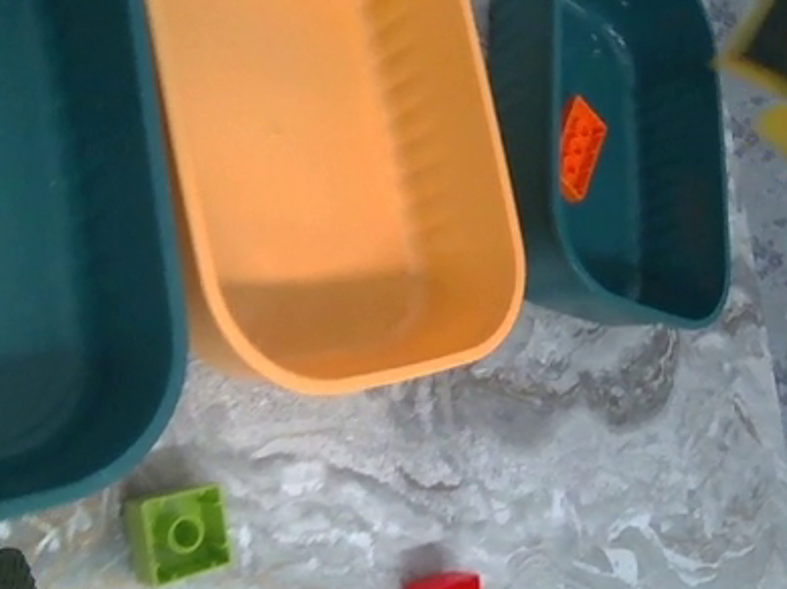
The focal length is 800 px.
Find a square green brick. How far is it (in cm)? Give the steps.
Location: (177, 531)
Edge pixels: (131, 546), (224, 526)
Size in pixels = sqrt((224 - 131)^2 + (546 - 526)^2) = 95 px
True size ≈ 3.4 cm
Depth = focal length * true size / size in pixels = 800 * 3.4 / 95 = 28.6 cm
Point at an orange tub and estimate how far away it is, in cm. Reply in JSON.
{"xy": [357, 262], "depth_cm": 38.8}
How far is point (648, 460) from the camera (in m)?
0.52
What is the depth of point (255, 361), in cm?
27.7
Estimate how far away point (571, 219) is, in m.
0.50
